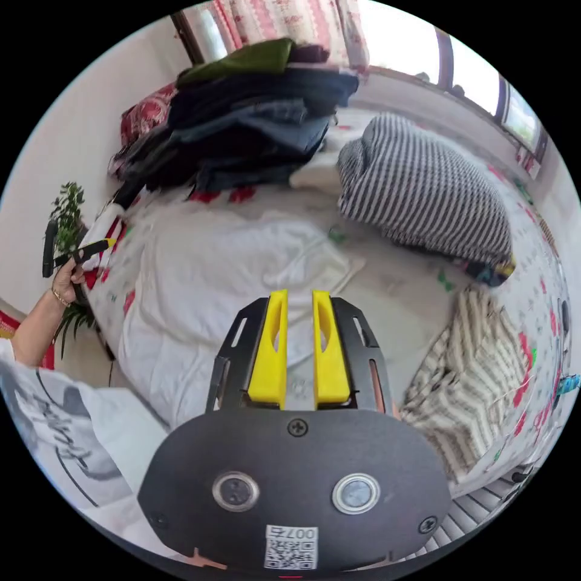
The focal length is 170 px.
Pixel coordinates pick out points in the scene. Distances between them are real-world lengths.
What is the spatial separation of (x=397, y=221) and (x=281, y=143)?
0.956ft

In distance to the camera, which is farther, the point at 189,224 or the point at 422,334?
the point at 189,224

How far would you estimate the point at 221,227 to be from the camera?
0.374 m

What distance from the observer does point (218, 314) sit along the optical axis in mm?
294

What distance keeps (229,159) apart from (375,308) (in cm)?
49.3

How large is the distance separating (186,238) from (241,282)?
230 millimetres

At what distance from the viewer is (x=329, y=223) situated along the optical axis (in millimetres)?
346

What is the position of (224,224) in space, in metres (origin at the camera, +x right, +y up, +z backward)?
(-0.164, 0.177, -0.381)

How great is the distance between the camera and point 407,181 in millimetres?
187

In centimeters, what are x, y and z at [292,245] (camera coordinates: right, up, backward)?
(0.2, 9.7, -31.9)

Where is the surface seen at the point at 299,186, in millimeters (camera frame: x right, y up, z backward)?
(22, 271, -372)

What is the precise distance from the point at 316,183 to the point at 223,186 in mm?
301

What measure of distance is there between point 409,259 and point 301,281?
0.745 ft

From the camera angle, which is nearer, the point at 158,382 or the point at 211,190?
the point at 158,382

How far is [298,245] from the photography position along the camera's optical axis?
315mm

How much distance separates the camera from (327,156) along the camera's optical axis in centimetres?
33.4

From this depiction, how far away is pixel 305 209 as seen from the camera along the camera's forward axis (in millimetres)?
372

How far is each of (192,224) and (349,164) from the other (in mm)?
409

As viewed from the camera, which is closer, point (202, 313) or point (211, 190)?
point (202, 313)

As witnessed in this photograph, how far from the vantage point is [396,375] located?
226 millimetres

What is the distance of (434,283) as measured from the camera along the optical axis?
0.266m
